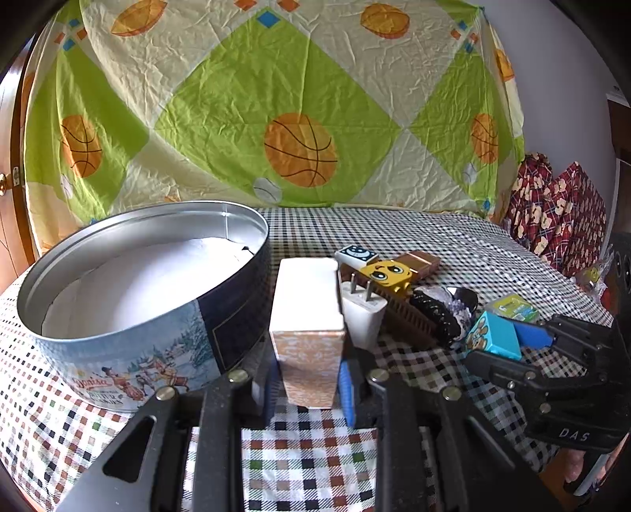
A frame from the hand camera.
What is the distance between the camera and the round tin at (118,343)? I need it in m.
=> 0.084 metres.
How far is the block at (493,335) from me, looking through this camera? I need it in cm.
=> 12.2 centimetres.
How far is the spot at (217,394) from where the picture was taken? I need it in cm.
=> 6.7 centimetres.
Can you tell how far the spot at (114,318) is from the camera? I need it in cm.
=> 16.8 centimetres.
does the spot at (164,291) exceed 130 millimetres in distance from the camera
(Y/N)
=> Y.
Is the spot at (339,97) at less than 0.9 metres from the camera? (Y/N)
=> Y.
